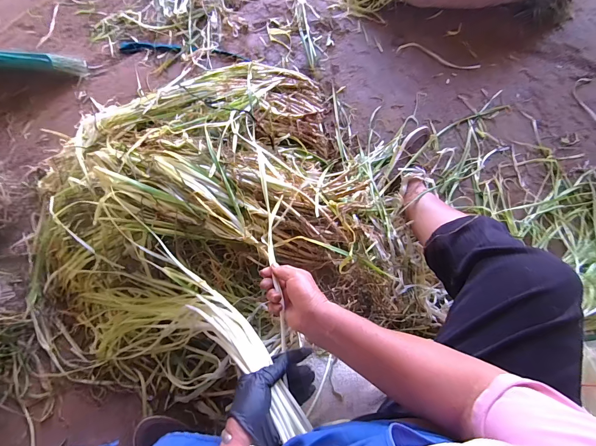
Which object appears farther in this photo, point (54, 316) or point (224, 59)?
point (224, 59)

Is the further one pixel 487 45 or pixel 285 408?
pixel 487 45

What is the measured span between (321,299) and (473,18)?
3.789ft

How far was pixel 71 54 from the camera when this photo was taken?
3.472 feet

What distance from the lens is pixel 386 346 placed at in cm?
38.4

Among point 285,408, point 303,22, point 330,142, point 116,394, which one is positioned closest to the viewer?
point 285,408

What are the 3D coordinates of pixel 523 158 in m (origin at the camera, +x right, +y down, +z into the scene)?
(0.660, -0.189, 0.903)

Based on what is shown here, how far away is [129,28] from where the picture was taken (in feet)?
3.555

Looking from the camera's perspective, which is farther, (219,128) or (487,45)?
(487,45)

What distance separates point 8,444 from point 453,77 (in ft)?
4.932

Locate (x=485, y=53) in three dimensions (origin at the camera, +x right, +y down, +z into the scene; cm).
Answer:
(64.2, -58.2, 105.6)

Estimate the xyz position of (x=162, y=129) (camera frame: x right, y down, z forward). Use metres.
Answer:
(-0.297, -0.207, 0.679)

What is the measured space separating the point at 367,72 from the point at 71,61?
93.3cm

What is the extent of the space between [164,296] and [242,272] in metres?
0.190

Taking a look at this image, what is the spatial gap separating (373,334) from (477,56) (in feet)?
3.683

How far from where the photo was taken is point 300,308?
1.421 ft

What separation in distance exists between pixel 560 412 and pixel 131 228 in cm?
67.2

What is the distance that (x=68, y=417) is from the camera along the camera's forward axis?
2.161 ft

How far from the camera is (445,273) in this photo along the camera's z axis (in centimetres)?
58.3

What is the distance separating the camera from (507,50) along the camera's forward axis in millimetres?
1033

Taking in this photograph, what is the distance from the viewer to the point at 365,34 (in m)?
1.077

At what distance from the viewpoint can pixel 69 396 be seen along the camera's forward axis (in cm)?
67.3

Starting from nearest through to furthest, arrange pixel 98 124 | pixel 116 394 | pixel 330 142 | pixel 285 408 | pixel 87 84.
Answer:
pixel 285 408 → pixel 116 394 → pixel 98 124 → pixel 330 142 → pixel 87 84
